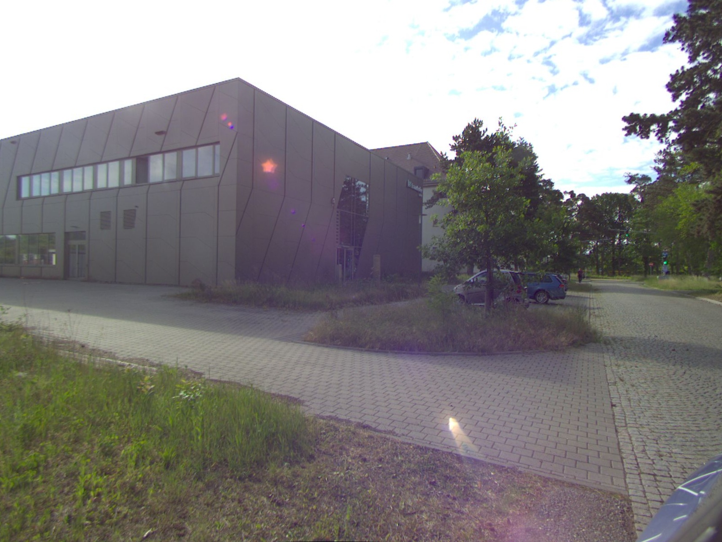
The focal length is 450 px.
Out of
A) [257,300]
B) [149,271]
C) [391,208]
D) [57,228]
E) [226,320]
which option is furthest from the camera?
[391,208]

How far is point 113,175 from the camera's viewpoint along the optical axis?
27.7 metres

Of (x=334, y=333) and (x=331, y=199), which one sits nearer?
(x=334, y=333)

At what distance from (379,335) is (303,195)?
754 inches

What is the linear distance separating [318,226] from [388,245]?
37.1 feet

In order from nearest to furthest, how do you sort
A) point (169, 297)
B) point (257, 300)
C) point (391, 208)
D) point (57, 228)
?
point (257, 300), point (169, 297), point (57, 228), point (391, 208)

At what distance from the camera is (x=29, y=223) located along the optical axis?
2965 centimetres

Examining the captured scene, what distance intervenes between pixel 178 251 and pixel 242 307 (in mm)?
10663

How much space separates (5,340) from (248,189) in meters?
16.2

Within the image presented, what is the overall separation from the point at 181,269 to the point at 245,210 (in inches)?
187

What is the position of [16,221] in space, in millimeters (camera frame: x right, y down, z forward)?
(-24505, -3377, 30341)

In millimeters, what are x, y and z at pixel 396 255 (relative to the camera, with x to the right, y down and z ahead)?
(3068, -1260, 39449)

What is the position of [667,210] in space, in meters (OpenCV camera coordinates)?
(24.09, -4.60, 36.94)

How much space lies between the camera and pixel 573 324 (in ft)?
34.9

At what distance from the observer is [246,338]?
8.79 m

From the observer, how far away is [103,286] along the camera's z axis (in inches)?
864

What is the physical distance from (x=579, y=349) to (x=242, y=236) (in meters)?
16.3

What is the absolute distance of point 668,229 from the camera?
34894mm

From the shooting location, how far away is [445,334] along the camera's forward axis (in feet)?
28.1

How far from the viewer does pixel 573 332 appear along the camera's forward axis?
10.4 meters

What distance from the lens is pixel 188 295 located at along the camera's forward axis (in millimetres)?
16722

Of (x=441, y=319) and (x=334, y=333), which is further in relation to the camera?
(x=441, y=319)

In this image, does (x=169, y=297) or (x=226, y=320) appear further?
(x=169, y=297)
